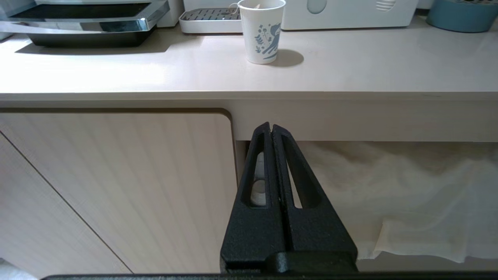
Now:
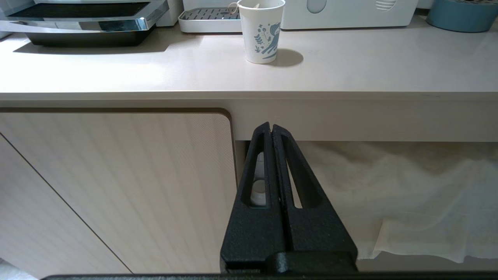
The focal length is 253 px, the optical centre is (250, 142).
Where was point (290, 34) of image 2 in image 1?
[290, 34]
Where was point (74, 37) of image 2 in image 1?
[75, 37]
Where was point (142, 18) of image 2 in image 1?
[143, 19]
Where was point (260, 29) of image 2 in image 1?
[261, 30]
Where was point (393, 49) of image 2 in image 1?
[393, 49]
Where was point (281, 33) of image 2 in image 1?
[281, 34]
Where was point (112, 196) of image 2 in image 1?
[113, 197]
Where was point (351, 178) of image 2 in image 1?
[351, 178]
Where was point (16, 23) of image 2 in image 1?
[17, 24]
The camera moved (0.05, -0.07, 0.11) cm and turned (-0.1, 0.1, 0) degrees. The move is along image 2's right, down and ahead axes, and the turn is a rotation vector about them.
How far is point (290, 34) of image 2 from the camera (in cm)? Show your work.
Match in image 1: (290, 34)
Lens distortion: small
With the camera's turn undone = (290, 34) rotated by (0.1, -0.1, 0) degrees = (290, 34)
Disparity in x = 290 - 290 = 0 px, too small to triangulate
Depth by eye ≈ 52.5 cm
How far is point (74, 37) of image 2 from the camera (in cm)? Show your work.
Match in image 1: (75, 37)
Lens distortion: small
With the camera's turn undone = (75, 37) rotated by (0.1, -0.1, 0) degrees = (74, 36)
Disparity in y = 36 - 37 = -1 px, too small to triangulate
Depth by eye ≈ 48.6 cm
